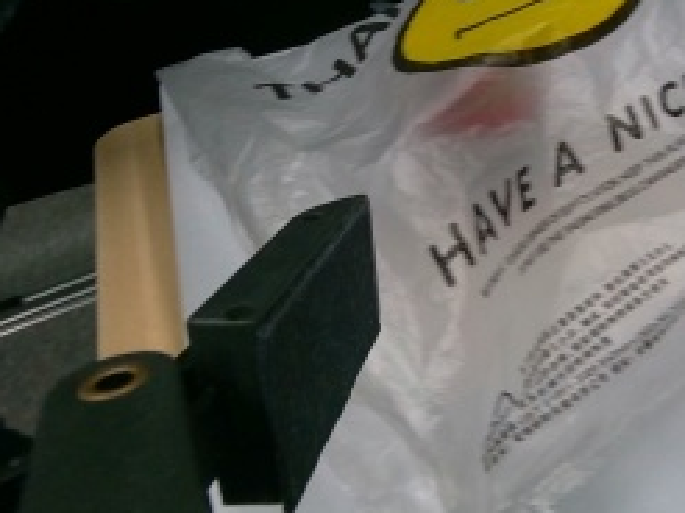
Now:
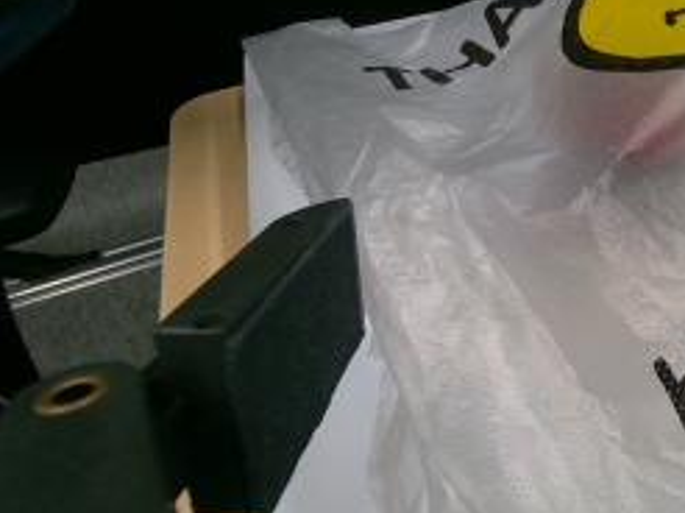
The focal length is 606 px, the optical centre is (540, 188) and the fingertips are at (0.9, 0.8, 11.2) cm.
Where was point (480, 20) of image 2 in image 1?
[347, 43]
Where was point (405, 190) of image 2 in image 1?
[277, 164]
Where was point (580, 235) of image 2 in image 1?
[385, 177]
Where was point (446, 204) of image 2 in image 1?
[307, 171]
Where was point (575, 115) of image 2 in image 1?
[393, 104]
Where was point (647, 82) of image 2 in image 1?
[437, 78]
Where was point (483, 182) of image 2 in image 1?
[330, 153]
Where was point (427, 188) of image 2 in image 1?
[292, 161]
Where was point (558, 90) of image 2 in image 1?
[386, 89]
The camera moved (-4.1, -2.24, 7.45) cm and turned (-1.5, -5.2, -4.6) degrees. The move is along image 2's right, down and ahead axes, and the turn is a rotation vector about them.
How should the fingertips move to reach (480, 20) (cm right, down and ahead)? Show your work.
Same point in image 1: (347, 43)
Lens distortion: small
Without the rotation = (347, 43) rotated by (1.5, 5.2, 4.6) degrees = (417, 17)
Parallax in x = 417 − 480 = -63 px
Pixels from centre = 417 − 540 = -123 px
Depth = (focal length × move right − pixels from centre × move ahead) ÷ parallax = (606 × (-4.1) − (-123) × 7.45) ÷ (-63) = (-2484.6 − (-916.35)) ÷ (-63) = -1568.25 ÷ (-63) = 24.9 cm
Right of the camera = (x − centre x) × depth ÷ focal length = (480 − 540) × 24.9 ÷ 606 = -2.5 cm
Down from the camera = (y − centre y) × depth ÷ focal length = (20 − 188) × 24.9 ÷ 606 = -6.9 cm
Offset = (right, down, depth) − fingertips = (-2.5, -6.9, 24.9) − (0.9, 0.8, 11.2) = (-3.4, -7.7, 13.7) cm
Between the fingers? no
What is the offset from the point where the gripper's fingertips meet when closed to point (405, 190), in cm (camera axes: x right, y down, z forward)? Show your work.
Same point in image 1: (277, 164)
Lens distortion: small
Without the rotation = (277, 164) rotated by (1.5, 5.2, 4.6) degrees = (343, 131)
Parallax in x = 343 − 405 = -62 px
Pixels from centre = 343 − 540 = -197 px
Depth = (focal length × move right − pixels from centre × move ahead) ÷ parallax = (606 × (-4.1) − (-197) × 7.45) ÷ (-62) = (-2484.6 − (-1467.65)) ÷ (-62) = -1016.95 ÷ (-62) = 16.4 cm
Right of the camera = (x − centre x) × depth ÷ focal length = (405 − 540) × 16.4 ÷ 606 = -3.7 cm
Down from the camera = (y − centre y) × depth ÷ focal length = (190 − 188) × 16.4 ÷ 606 = 0.1 cm
Offset = (right, down, depth) − fingertips = (-3.7, 0.1, 16.4) − (0.9, 0.8, 11.2) = (-4.6, -0.7, 5.2) cm
Between the fingers? no
